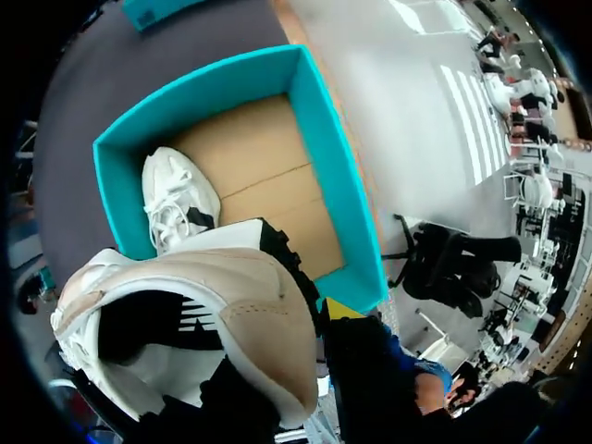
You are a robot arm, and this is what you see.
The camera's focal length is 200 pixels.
the point at x=439, y=271 depth (from camera):
80.1 cm
the point at x=222, y=136 or the point at x=297, y=72 farther away:
the point at x=222, y=136
the point at x=303, y=248 distance to camera:
35.3 cm
